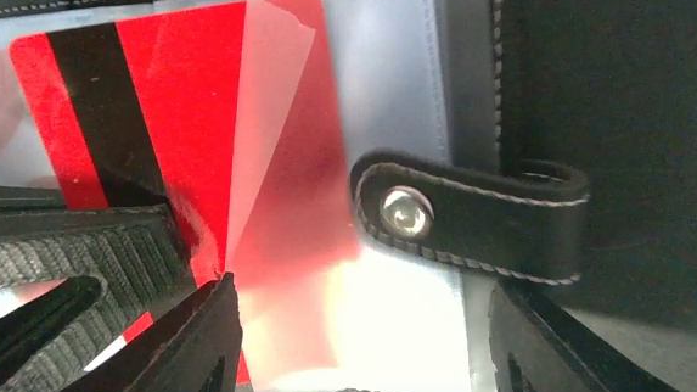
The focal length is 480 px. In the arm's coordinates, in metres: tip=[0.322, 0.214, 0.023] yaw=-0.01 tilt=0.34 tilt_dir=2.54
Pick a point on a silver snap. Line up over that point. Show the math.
Silver snap: at (406, 210)
Going straight down, the gripper lands at: (378, 276)
Error right in the image ≈ 0.009 m
Error up in the image ≈ 0.022 m
Image right, in the arm's axes = (cos(yaw), sin(yaw)) = (cos(-0.01), sin(-0.01)) = (1.000, -0.010)
Image up, in the arm's axes = (-sin(yaw), cos(yaw)) = (0.010, 1.000)
Move = error right * image right + error up * image up = 0.009 * (1.000, -0.010) + 0.022 * (0.010, 1.000) = (0.009, 0.022) m
New position = tip + move = (0.322, 0.214) + (0.009, 0.022) = (0.331, 0.236) m
Distance to move = sqrt(0.009^2 + 0.022^2) = 0.024 m
Already lined up (within 0.02 m)? 0.024 >= 0.02, so no
